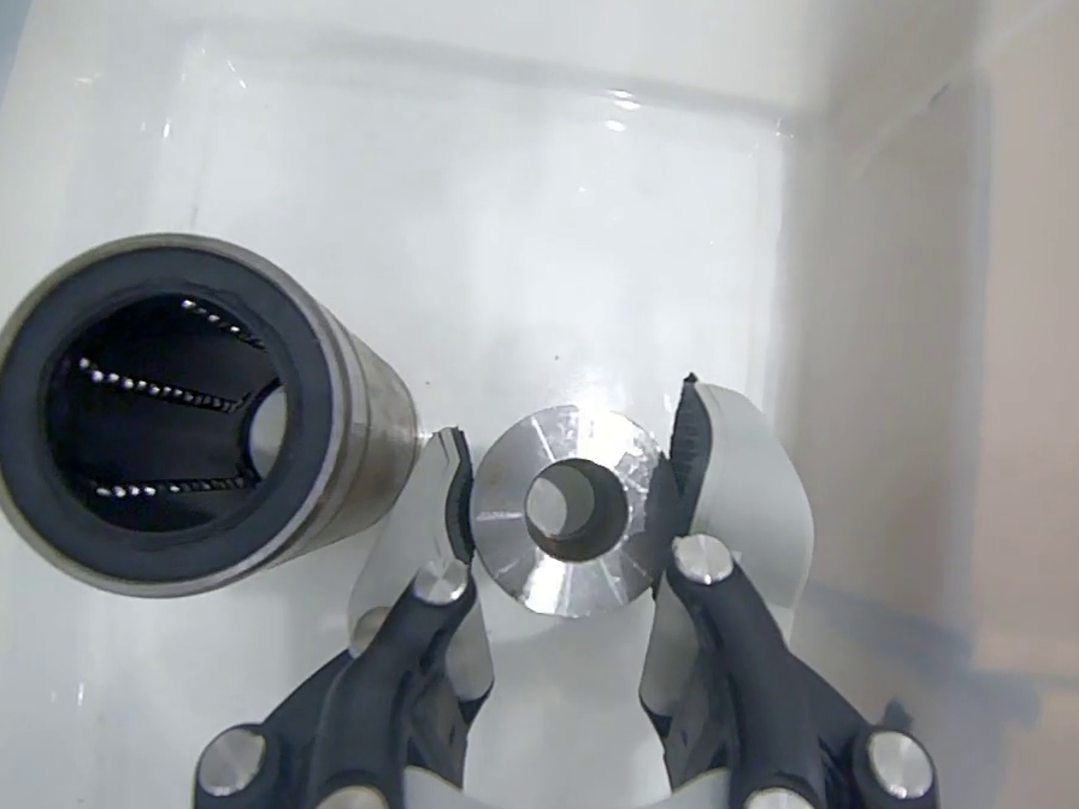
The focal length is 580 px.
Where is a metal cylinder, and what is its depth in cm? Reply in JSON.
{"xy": [183, 425], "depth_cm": 11.2}
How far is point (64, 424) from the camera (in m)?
0.081
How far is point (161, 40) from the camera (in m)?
0.146
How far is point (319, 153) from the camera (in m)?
0.153
